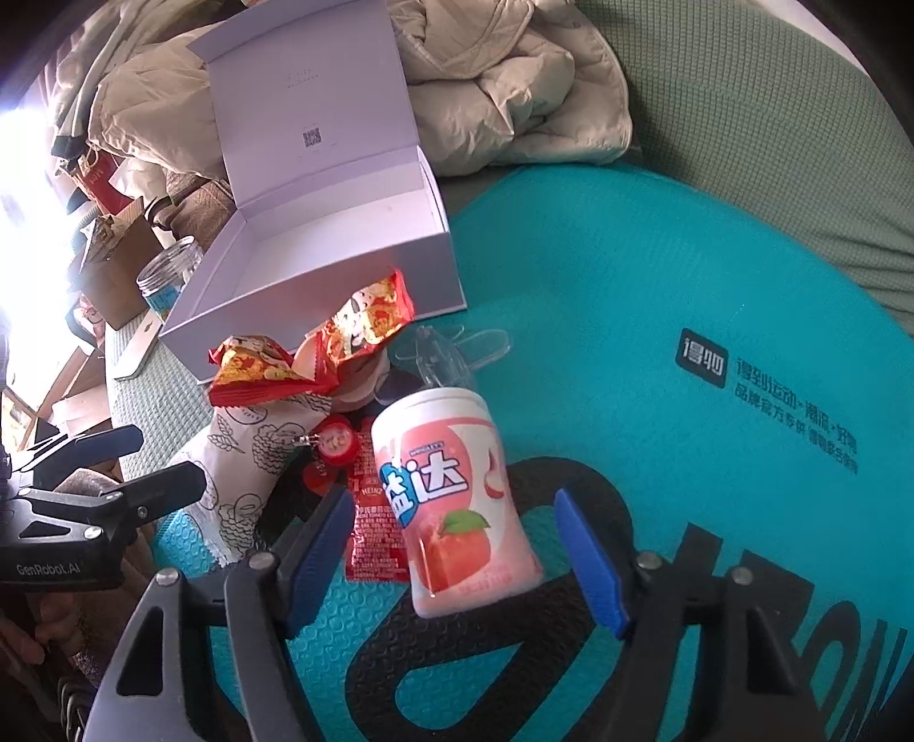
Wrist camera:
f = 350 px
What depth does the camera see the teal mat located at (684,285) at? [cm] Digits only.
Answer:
22
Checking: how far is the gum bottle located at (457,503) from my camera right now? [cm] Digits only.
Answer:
11
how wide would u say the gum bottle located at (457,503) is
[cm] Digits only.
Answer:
4
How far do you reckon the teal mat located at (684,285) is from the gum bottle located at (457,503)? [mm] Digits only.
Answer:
240
